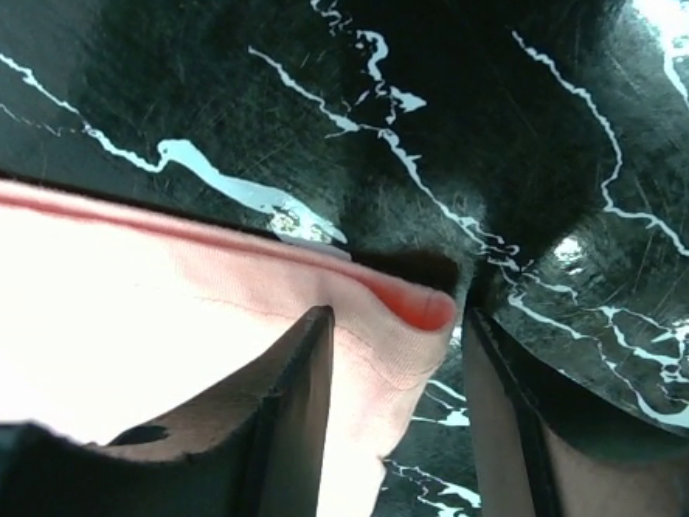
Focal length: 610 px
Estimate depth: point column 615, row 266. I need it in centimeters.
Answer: Roughly 12.9 cm
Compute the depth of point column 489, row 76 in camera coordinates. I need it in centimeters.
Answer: Roughly 10.8 cm
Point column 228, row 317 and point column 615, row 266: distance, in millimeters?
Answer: Roughly 97 mm
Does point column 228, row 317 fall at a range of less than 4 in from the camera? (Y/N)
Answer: N
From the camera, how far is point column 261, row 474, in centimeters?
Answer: Roughly 7.8 cm
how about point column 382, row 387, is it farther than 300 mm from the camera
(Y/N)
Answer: N
